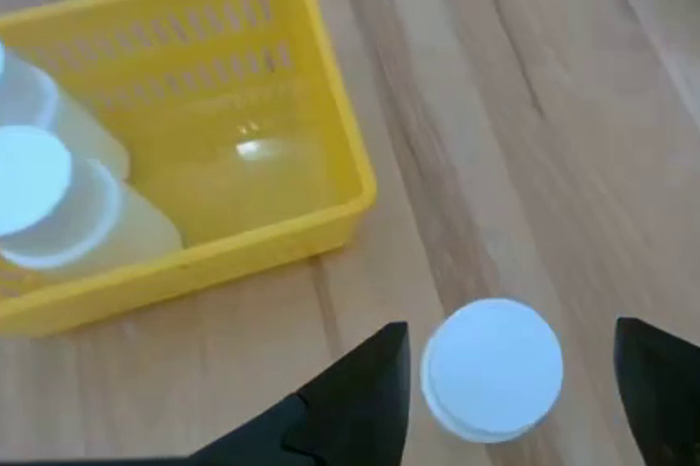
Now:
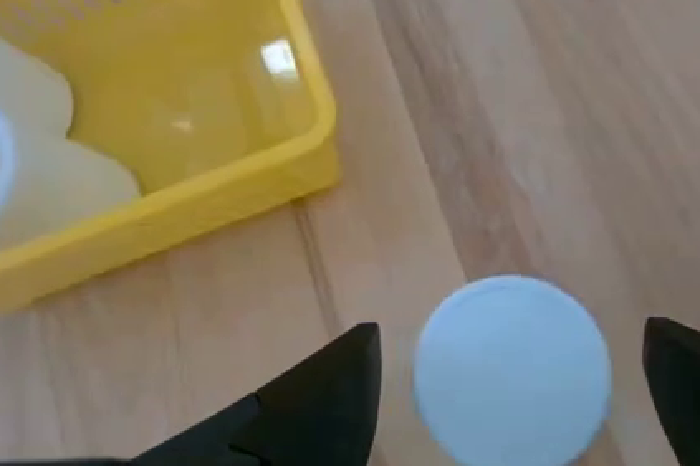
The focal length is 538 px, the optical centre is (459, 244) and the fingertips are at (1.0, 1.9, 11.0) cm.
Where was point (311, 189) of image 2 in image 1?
[328, 247]
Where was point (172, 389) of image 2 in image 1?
[193, 407]
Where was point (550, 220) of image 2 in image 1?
[511, 281]
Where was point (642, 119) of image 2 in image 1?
[581, 212]
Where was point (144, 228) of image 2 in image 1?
[192, 270]
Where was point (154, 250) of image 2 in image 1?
[189, 289]
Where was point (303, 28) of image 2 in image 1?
[351, 121]
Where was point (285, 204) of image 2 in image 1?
[304, 258]
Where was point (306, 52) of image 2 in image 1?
[354, 139]
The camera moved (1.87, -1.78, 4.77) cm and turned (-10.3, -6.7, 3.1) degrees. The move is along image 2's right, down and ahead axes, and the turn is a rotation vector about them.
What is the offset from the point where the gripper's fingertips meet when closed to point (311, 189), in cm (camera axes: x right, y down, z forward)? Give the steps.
Same point in image 1: (328, 247)
Lens distortion: small
With the camera's turn undone = (328, 247) rotated by (10.3, 6.7, -3.1) degrees = (390, 156)
Disparity in x = 390 - 311 = 79 px
Pixels from centre = 390 - 459 = -69 px
Depth = (focal length · move right - pixels from centre · move ahead) / disparity = (538 · 1.87 - (-69) · 4.77) / 79 = (1006.06 - (-329.13)) / 79 = 1335.19 / 79 = 16.9 cm
Right of the camera = (x - centre x) · depth / focal length = (311 - 459) · 16.9 / 538 = -4.6 cm
Down from the camera = (y - centre y) · depth / focal length = (189 - 244) · 16.9 / 538 = -1.7 cm
Offset = (right, down, depth) - fingertips = (-4.6, -1.7, 16.9) - (1.0, 1.9, 11.0) = (-5.6, -3.6, 5.9) cm
Is that point where the fingertips would close? no
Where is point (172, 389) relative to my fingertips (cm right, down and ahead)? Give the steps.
Same point in image 1: (193, 407)
Lens distortion: small
With the camera's turn undone = (193, 407) rotated by (10.3, 6.7, -3.1) degrees = (281, 312)
Disparity in x = 281 - 172 = 109 px
Pixels from centre = 281 - 459 = -178 px
Depth = (focal length · move right - pixels from centre · move ahead) / disparity = (538 · 1.87 - (-178) · 4.77) / 109 = (1006.06 - (-849.06)) / 109 = 1855.12 / 109 = 17.0 cm
Right of the camera = (x - centre x) · depth / focal length = (172 - 459) · 17.0 / 538 = -9.1 cm
Down from the camera = (y - centre y) · depth / focal length = (389 - 244) · 17.0 / 538 = 4.6 cm
Offset = (right, down, depth) - fingertips = (-9.1, 4.6, 17.0) - (1.0, 1.9, 11.0) = (-10.1, 2.7, 6.0) cm
Is that point where the fingertips would close? no
